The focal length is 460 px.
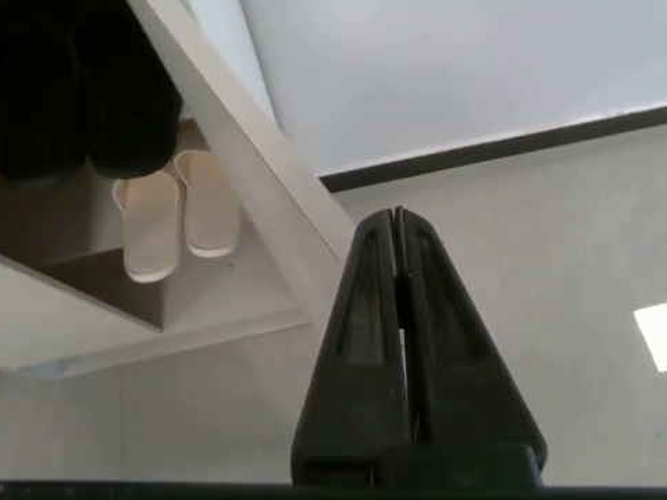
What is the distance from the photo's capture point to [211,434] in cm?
87.5

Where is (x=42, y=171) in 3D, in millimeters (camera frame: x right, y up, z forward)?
(-259, 70, 421)

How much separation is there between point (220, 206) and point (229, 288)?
0.751 feet

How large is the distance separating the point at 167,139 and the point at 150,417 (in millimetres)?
663

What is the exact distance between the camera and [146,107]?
1.391ft

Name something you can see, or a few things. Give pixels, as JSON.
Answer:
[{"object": "dark baseboard", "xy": [530, 139]}]

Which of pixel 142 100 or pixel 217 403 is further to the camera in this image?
pixel 217 403

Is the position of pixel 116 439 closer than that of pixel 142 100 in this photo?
No

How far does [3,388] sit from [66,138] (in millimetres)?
769

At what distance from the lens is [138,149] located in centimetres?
41.4

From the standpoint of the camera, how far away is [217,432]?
875 millimetres

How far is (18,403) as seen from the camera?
93.8cm

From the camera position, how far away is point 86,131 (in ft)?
1.420

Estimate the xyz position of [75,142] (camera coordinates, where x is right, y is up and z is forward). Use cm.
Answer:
(-23.4, 9.8, 42.8)

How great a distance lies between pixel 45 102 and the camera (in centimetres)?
43.9

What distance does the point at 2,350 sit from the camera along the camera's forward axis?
0.752 metres

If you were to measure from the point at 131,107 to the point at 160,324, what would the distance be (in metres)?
0.509
